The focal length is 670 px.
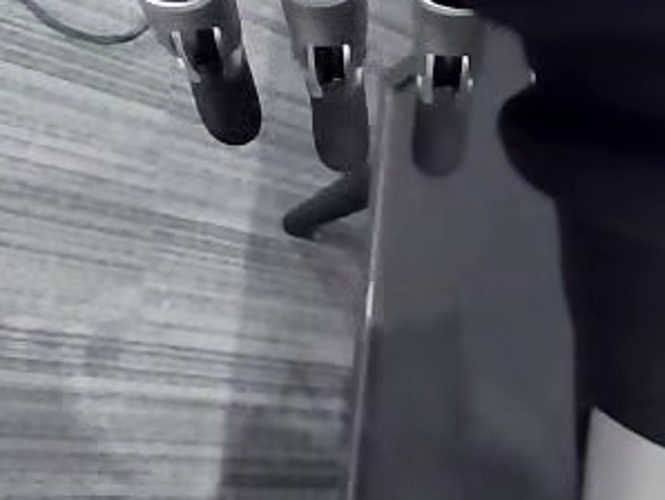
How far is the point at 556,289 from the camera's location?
27.4 cm

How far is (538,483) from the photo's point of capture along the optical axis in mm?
265

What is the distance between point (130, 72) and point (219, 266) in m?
0.198

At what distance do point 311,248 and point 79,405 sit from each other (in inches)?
10.10

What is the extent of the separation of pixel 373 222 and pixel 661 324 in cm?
39.9

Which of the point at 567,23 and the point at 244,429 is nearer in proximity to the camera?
the point at 567,23

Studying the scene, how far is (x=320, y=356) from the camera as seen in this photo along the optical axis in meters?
0.740

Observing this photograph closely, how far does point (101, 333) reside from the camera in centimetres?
65.6

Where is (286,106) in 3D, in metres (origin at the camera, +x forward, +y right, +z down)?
(0.749, -0.044, -0.155)

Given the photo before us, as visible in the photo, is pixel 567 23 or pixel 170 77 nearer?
pixel 567 23

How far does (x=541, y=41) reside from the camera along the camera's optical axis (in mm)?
58

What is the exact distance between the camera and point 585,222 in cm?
6.0

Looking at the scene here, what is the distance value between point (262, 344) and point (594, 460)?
652 millimetres

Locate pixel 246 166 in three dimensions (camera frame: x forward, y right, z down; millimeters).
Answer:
(726, -83, -86)

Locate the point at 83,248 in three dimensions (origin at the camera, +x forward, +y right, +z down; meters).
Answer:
(0.657, -0.212, -0.001)

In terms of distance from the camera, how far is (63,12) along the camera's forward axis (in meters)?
0.671

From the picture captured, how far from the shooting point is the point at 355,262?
0.765m

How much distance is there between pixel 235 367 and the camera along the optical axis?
2.305 feet

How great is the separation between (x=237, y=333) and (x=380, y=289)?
30.8 centimetres

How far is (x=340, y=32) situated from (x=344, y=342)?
638 millimetres
